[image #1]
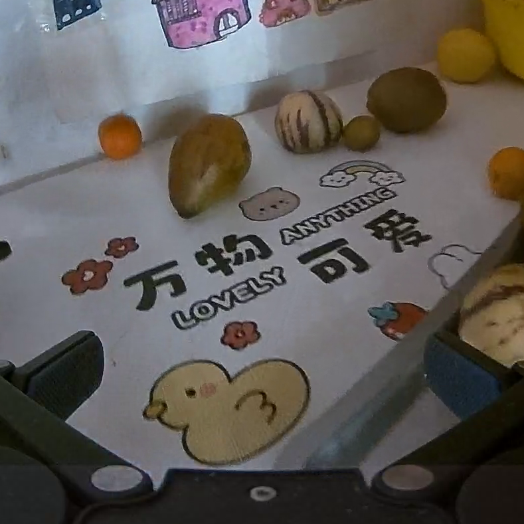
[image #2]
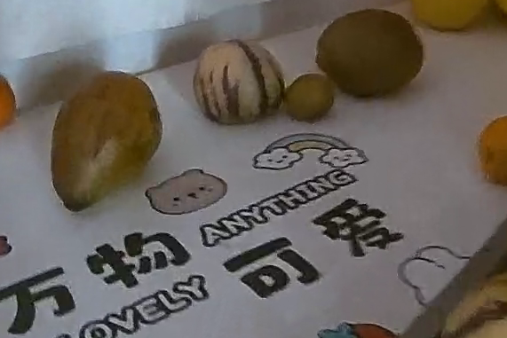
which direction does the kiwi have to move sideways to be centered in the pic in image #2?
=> Left.
